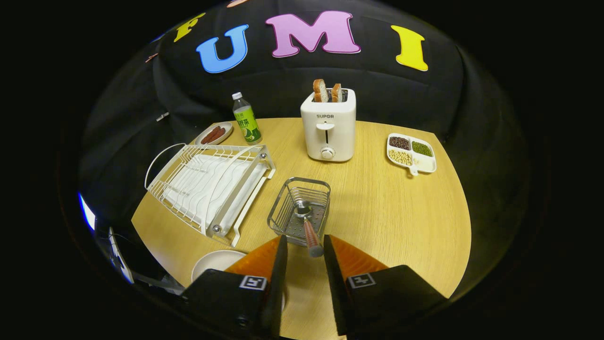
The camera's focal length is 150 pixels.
| 3D distance between the plate at (x=215, y=262) and the table at (x=401, y=212) (inches) | 15.3 |
| the table at (x=401, y=212) camera range (inches) | 10.1 |
| 3D distance between the basket at (x=298, y=208) and the spot at pixel (x=357, y=208) (inches) | 4.5 |
